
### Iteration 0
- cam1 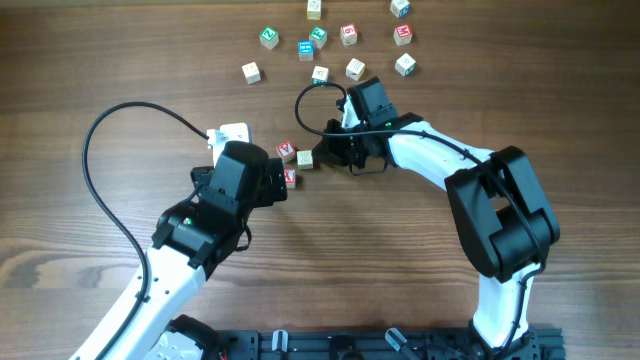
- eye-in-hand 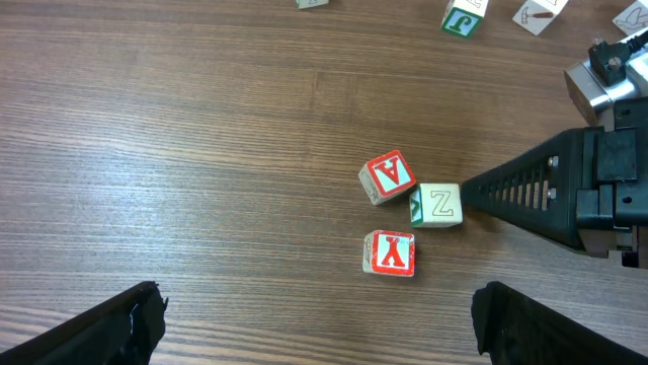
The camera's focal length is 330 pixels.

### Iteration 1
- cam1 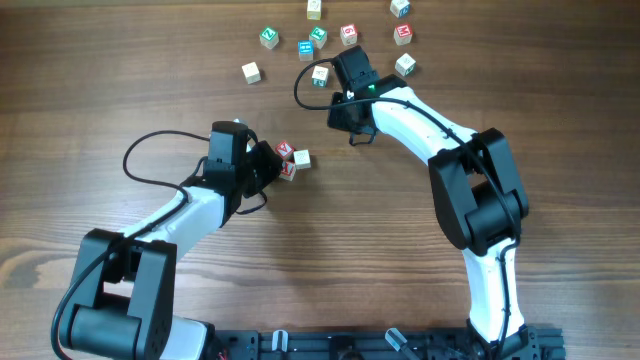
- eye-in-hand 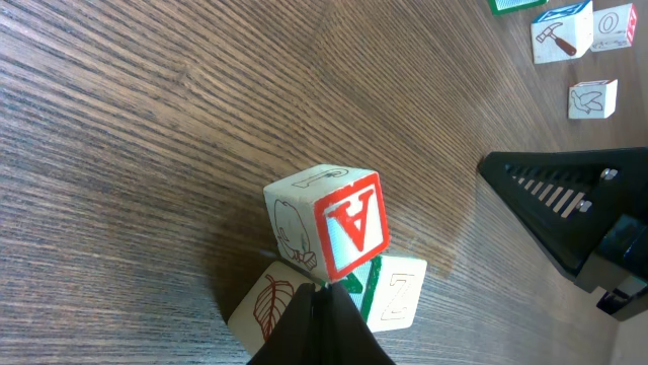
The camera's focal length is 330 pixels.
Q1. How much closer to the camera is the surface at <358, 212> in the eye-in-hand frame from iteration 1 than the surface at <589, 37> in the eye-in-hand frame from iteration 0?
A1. 224 millimetres

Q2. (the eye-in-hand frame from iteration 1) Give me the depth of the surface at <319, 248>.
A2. About 101 millimetres

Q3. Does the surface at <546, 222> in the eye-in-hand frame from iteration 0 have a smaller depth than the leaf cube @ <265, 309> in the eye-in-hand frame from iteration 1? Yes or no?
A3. No

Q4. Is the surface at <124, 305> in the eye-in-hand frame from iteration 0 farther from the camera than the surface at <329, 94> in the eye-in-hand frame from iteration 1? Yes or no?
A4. No

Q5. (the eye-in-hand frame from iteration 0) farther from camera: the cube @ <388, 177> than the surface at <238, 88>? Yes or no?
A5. No

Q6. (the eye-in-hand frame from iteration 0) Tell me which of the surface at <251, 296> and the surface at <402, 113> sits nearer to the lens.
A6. The surface at <251, 296>

